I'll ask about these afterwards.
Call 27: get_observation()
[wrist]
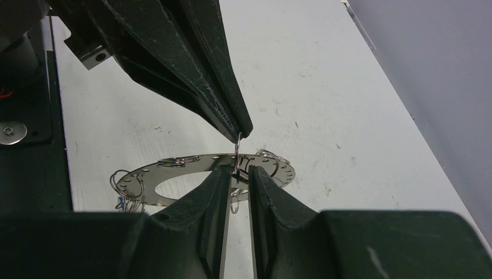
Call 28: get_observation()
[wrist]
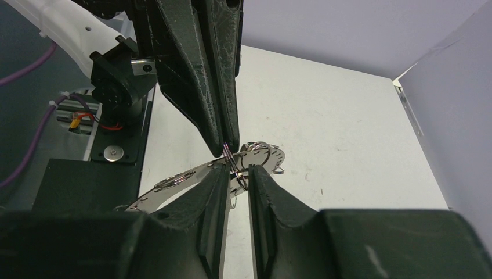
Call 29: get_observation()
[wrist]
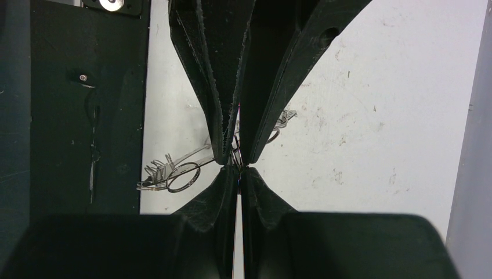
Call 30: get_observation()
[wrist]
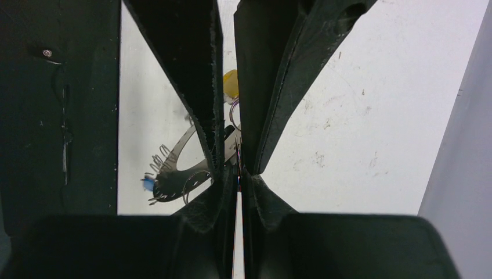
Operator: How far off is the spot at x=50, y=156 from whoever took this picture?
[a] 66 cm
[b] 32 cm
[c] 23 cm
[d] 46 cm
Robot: b
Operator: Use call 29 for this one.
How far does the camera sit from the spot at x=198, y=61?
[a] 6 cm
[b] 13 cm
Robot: b
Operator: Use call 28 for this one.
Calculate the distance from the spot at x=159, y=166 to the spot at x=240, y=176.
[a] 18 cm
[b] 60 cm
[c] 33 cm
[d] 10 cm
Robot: c
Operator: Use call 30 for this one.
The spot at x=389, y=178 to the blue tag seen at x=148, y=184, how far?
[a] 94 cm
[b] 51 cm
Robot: b
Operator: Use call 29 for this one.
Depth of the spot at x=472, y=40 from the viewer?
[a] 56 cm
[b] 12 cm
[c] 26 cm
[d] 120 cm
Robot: a
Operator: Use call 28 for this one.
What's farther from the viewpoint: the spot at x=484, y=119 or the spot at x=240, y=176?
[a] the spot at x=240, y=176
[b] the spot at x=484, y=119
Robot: b
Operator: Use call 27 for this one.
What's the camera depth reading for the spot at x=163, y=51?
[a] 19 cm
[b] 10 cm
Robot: b
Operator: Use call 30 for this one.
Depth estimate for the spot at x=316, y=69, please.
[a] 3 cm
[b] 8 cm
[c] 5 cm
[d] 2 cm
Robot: b
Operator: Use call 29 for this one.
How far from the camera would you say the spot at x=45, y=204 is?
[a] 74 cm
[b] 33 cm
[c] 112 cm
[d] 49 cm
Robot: b
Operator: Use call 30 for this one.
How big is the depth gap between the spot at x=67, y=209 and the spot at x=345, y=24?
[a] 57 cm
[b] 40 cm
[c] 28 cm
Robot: c
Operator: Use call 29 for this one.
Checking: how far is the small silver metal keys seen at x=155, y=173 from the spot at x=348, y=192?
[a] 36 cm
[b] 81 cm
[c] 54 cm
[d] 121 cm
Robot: a
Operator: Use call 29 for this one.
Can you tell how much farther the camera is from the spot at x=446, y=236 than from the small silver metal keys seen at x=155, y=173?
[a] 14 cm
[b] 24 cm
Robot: b
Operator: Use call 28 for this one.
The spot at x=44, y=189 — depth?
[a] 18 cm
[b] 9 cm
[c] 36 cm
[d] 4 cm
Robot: c
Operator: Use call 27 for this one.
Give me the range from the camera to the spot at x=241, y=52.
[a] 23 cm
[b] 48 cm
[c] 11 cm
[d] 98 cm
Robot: b
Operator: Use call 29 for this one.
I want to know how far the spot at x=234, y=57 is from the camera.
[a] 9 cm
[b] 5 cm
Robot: a
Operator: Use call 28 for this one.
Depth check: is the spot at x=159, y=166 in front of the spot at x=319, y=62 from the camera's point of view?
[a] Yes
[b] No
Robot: a
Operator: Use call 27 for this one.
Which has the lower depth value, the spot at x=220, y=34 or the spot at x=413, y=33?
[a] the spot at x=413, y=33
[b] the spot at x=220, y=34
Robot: b
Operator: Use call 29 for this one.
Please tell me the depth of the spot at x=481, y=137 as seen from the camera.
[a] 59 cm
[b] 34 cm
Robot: a
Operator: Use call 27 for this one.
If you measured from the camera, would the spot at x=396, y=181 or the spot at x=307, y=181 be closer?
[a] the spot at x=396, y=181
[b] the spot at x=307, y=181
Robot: b
